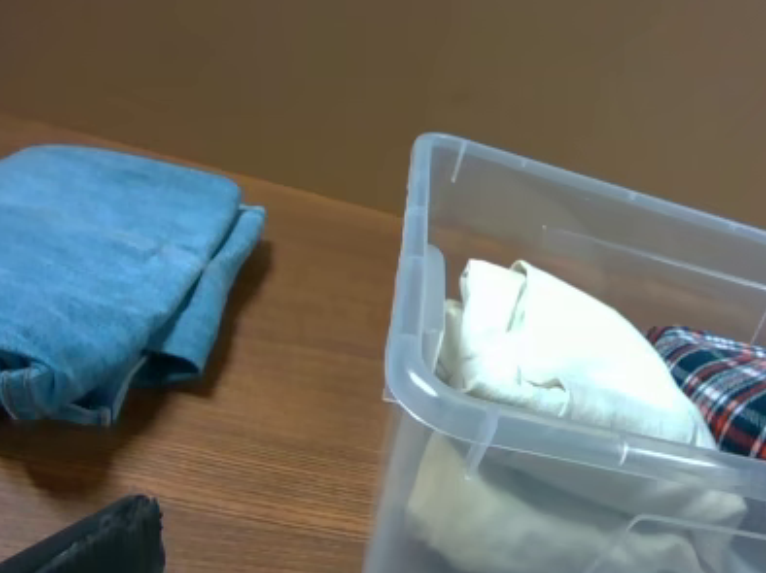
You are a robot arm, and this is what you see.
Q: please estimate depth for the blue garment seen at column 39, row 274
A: ~0.308 m.
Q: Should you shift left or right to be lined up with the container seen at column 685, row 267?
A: Right.
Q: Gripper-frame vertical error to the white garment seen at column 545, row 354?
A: Down 0.099 m.
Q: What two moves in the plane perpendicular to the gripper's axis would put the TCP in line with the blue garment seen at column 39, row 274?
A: Left 0.213 m and down 0.050 m.
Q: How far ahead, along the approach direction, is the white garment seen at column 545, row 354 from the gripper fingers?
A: ~0.219 m.
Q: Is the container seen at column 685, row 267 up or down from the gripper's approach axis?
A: Down.
